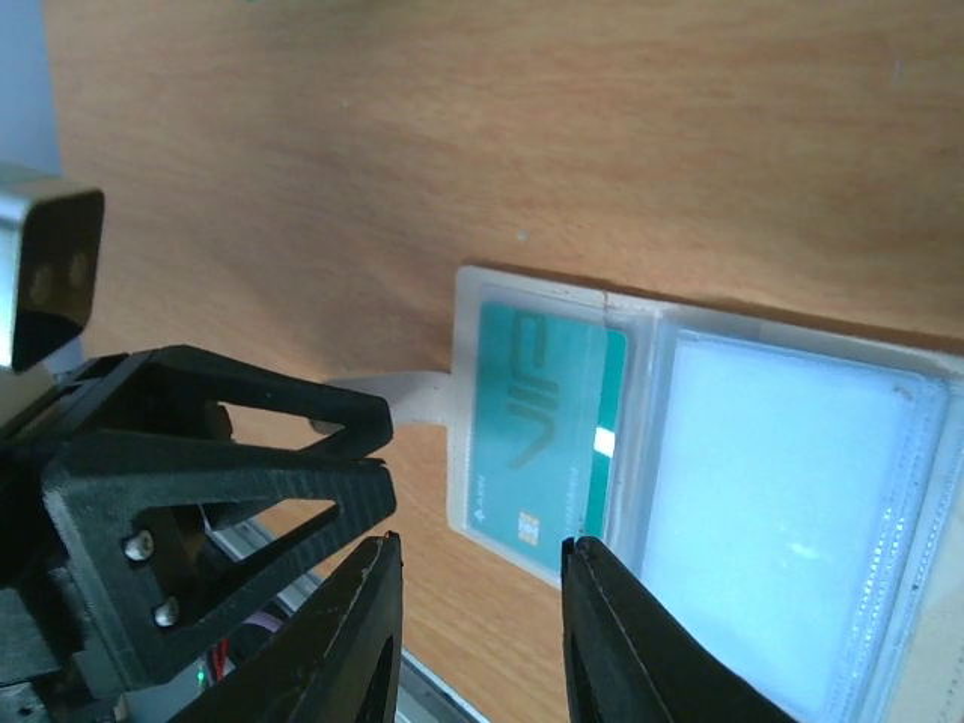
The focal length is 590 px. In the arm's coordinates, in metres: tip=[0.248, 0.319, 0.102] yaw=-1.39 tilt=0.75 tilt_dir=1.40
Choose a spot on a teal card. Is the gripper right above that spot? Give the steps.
Teal card: pixel (550, 369)
Where the gripper would land: (692, 434)
Offset right in the image: about -0.047 m
Offset up in the image: about 0.011 m
Image right, in the arm's axes = (cos(yaw), sin(yaw)) = (cos(-1.39), sin(-1.39)) = (0.180, -0.984)
Image up, in the arm's axes = (-sin(yaw), cos(yaw)) = (0.984, 0.180)
Move = offset right * image right + offset up * image up = -0.047 * (0.180, -0.984) + 0.011 * (0.984, 0.180) = (0.002, 0.048) m
Goal = tip + move = (0.248, 0.319) + (0.002, 0.048) = (0.250, 0.367) m
Length of the move = sqrt(0.002^2 + 0.048^2) = 0.048 m
Lined up (within 0.02 m)? 0.048 >= 0.02, so no
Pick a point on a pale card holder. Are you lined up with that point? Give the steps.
Pale card holder: pixel (764, 467)
Where the gripper would land: (692, 434)
Offset right in the image: about 0.019 m
Offset up in the image: about -0.003 m
Image right, in the arm's axes = (cos(yaw), sin(yaw)) = (cos(-1.39), sin(-1.39)) = (0.180, -0.984)
Image up, in the arm's axes = (-sin(yaw), cos(yaw)) = (0.984, 0.180)
Move = offset right * image right + offset up * image up = 0.019 * (0.180, -0.984) + (-0.003) * (0.984, 0.180) = (0.000, -0.019) m
Goal = tip + move = (0.248, 0.319) + (0.000, -0.019) = (0.248, 0.300) m
Length of the move = sqrt(0.000^2 + (-0.019)^2) = 0.019 m
Lined up (within 0.02 m)? 0.019 < 0.02, so yes
